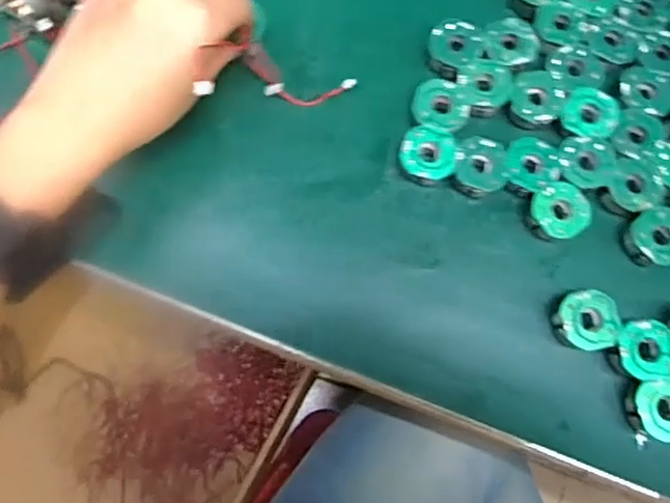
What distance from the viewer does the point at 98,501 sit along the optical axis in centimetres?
106.9

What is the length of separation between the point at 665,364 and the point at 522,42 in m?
0.198

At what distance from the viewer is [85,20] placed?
296 millimetres

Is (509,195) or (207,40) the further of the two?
(509,195)

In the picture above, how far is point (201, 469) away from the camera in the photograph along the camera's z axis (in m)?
1.090

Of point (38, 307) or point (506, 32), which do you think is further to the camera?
point (38, 307)

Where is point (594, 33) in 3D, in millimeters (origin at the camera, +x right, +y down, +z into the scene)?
(157, -132, 371)

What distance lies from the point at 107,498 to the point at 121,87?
37.09 inches

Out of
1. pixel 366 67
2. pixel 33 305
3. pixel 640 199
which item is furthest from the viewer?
pixel 33 305

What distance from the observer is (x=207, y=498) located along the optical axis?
3.568ft

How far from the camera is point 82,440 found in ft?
3.492

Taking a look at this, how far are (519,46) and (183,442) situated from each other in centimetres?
91.1

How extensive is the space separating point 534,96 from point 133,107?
22.9 centimetres

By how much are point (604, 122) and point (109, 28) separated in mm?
272

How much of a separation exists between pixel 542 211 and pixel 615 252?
84 mm

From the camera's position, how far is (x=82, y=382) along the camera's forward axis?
1063 mm

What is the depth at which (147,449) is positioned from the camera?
108.3 cm

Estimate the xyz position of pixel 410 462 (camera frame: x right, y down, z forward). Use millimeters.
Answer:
(57, 154, 490)

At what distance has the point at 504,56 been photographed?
1.207 feet

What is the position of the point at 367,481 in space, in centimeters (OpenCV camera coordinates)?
(2.5, 16.9, 49.4)

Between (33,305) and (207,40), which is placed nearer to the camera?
(207,40)

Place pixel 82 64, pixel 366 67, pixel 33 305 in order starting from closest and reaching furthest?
pixel 82 64
pixel 366 67
pixel 33 305

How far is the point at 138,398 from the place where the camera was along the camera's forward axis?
3.540 feet
